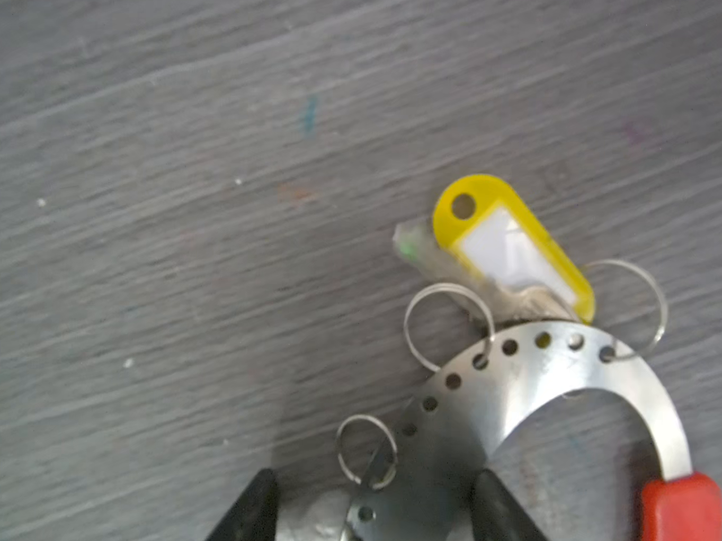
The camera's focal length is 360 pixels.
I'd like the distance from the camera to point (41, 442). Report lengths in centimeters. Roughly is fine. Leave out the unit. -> 10
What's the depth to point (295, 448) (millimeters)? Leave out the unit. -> 98
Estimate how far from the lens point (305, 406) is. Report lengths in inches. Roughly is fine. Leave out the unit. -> 4
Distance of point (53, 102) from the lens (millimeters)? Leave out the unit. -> 102
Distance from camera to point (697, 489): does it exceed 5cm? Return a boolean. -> true
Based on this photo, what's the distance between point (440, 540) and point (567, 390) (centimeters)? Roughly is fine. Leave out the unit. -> 5
